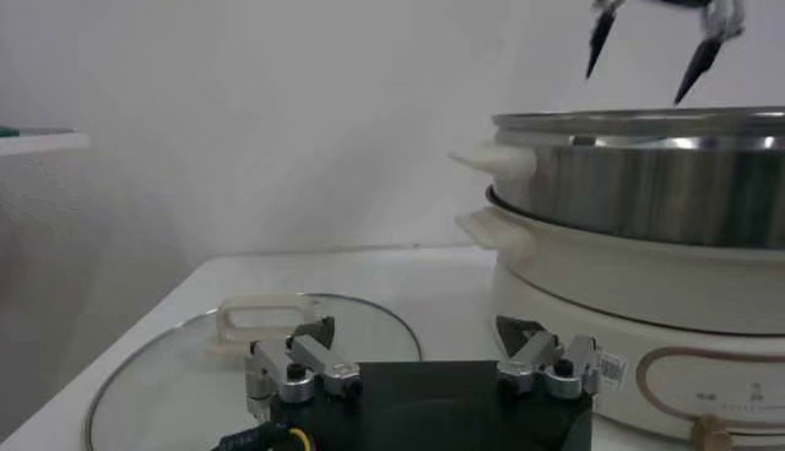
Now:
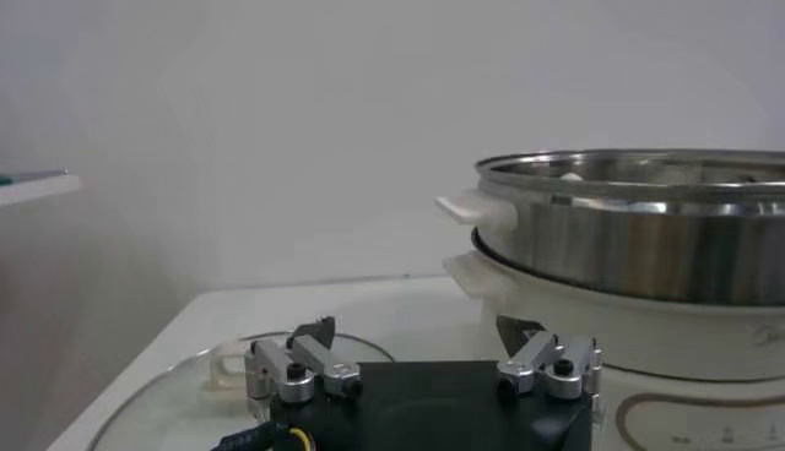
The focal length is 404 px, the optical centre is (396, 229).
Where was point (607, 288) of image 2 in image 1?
[631, 234]
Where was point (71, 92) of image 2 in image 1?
[80, 50]
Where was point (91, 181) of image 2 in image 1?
[101, 143]
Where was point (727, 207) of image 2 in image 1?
[767, 140]
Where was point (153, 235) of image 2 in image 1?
[163, 199]
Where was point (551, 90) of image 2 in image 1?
[571, 53]
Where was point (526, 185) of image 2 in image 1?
[547, 128]
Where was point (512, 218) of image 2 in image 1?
[530, 164]
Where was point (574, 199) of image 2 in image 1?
[598, 139]
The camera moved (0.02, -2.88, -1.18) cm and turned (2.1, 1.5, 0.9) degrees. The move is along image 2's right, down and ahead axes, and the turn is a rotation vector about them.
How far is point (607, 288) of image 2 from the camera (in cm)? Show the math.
Match in image 1: (631, 234)
Lens distortion: small
With the camera's turn undone = (631, 234) rotated by (-2.1, -1.5, -0.9) degrees = (617, 245)
Disparity in y = 245 - 288 = -43 px
Pixels from centre = 245 - 229 = 16 px
Depth = (focal length * move down - pixels from centre * move ahead) / disparity = (404 * (-2.88) - 16 * (-1.18)) / (-43) = (-1163.52 - (-18.88)) / (-43) = -1144.64 / (-43) = 26.6 cm
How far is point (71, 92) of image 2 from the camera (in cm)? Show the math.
Match in image 1: (80, 50)
Lens distortion: small
With the camera's turn undone = (80, 50) rotated by (-2.1, -1.5, -0.9) degrees = (65, 69)
Disparity in y = 69 - 92 = -23 px
Pixels from centre = 69 - 229 = -160 px
Depth = (focal length * move down - pixels from centre * move ahead) / disparity = (404 * (-2.88) - (-160) * (-1.18)) / (-23) = (-1163.52 - 188.8) / (-23) = -1352.32 / (-23) = 58.8 cm
